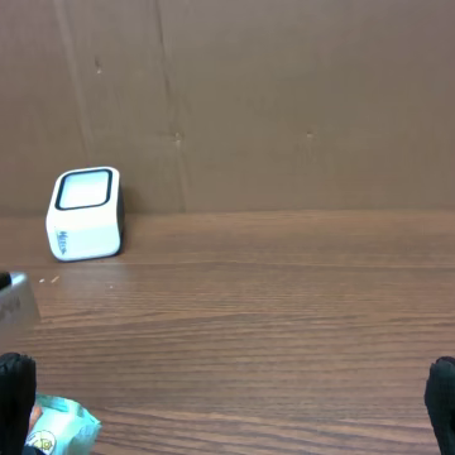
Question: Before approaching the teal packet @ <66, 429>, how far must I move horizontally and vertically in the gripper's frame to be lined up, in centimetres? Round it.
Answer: left: 7cm / down: 9cm

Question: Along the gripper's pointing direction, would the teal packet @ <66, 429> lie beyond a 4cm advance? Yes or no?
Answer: yes

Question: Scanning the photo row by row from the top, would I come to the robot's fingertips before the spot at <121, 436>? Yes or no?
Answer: yes

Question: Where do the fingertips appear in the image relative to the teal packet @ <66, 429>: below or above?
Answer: above

